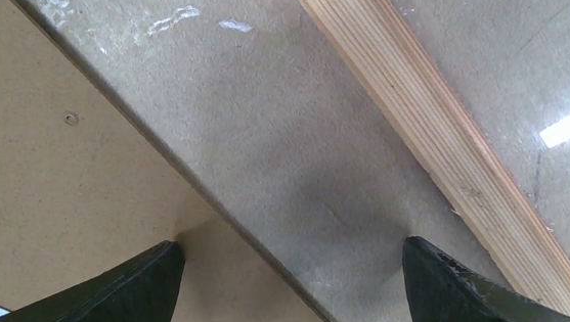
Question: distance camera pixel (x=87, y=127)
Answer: Depth: 14.4 cm.

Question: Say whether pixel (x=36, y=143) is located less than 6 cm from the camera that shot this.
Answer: Nope

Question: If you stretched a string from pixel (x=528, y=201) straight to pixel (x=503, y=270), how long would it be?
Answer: Somewhere around 2.5 cm.

